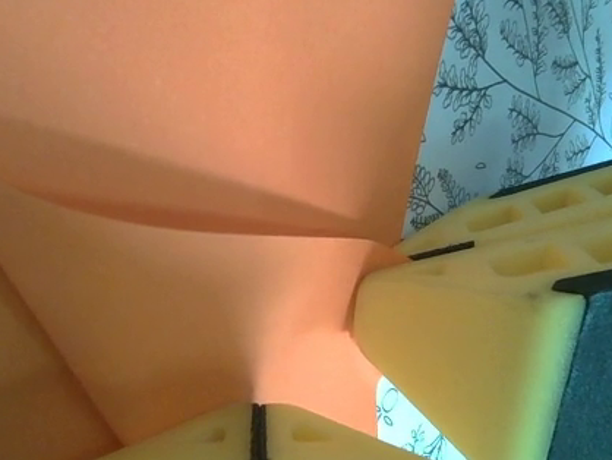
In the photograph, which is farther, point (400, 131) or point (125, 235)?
point (400, 131)

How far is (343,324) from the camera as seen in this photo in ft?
0.35

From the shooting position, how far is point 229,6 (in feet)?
0.25

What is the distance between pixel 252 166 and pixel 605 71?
0.15 metres

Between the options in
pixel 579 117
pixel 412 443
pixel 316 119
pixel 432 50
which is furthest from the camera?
pixel 579 117

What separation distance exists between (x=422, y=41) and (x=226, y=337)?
0.221ft

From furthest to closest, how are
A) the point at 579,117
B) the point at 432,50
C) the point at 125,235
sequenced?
the point at 579,117
the point at 432,50
the point at 125,235

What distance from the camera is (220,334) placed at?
85 mm

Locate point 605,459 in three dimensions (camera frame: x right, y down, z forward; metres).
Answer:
(0.042, 0.032, 0.084)

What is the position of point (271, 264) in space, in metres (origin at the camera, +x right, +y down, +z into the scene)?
(-0.005, 0.005, 0.088)

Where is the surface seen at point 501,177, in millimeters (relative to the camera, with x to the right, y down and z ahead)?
(48, -13, 147)

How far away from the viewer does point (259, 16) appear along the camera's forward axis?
0.262 feet

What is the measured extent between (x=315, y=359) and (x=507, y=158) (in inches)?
3.04

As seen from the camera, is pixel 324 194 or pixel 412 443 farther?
pixel 412 443

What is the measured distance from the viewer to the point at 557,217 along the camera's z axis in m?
0.10

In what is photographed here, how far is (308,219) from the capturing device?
0.10 m

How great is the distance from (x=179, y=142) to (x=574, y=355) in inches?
2.36

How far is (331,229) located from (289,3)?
0.125 feet

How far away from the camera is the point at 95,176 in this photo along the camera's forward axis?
0.07m

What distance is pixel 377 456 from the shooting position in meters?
0.07

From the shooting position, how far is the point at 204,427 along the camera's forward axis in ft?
0.26

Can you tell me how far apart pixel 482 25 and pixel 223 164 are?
0.252 feet

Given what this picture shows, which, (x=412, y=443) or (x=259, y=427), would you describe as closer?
(x=259, y=427)
